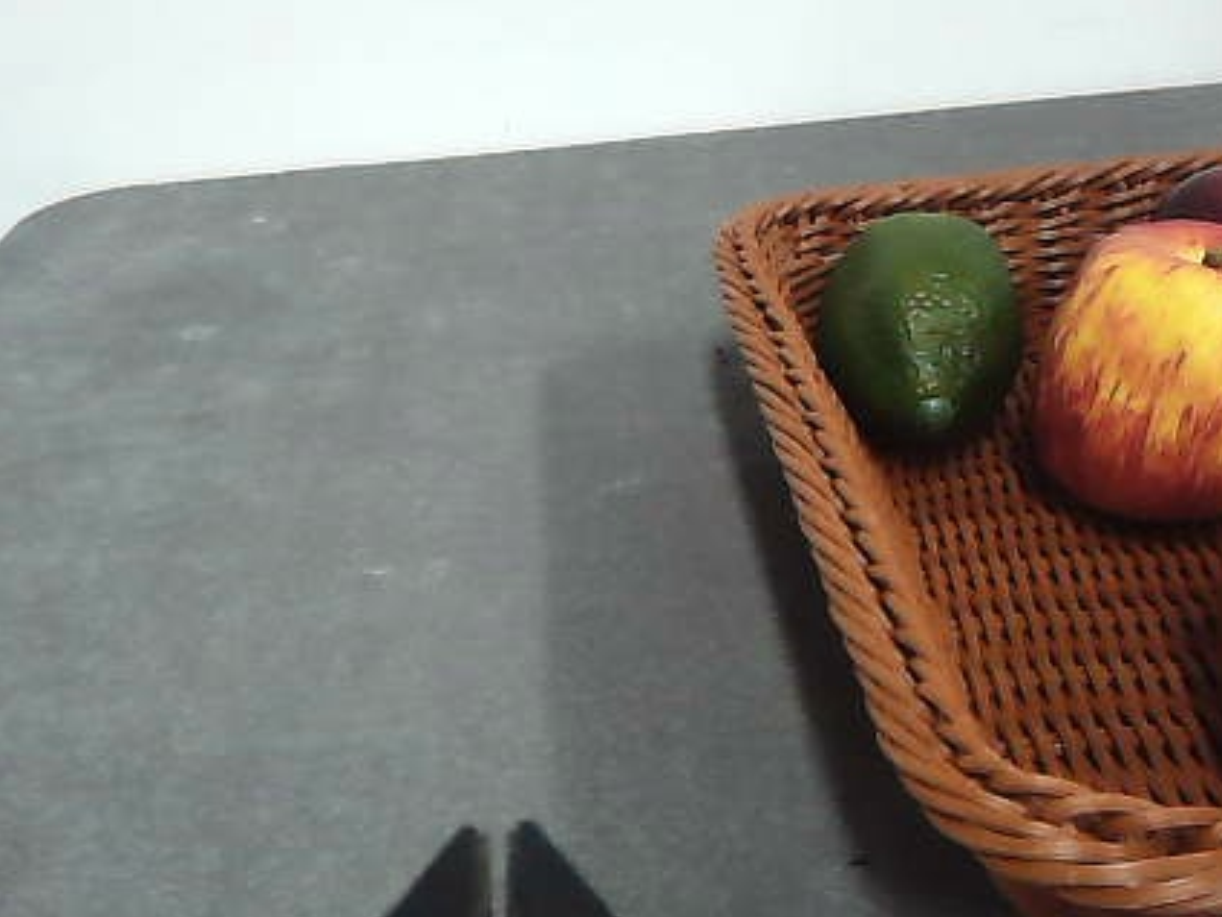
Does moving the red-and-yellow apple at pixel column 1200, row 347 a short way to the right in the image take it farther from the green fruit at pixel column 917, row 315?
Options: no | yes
yes
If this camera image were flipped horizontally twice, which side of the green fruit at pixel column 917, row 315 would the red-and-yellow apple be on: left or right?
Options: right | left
right
